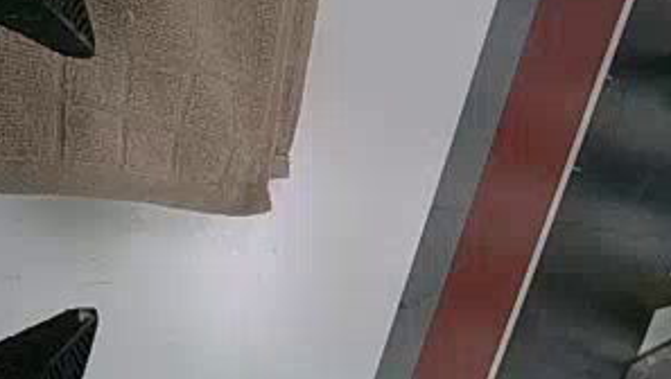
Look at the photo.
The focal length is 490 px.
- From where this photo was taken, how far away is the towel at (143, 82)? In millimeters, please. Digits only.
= 216
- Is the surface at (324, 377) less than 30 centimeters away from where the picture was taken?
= no
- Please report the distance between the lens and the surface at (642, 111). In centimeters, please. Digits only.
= 338
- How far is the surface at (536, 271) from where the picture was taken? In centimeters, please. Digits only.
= 295
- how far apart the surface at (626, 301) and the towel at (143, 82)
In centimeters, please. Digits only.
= 531
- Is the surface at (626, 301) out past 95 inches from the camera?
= yes
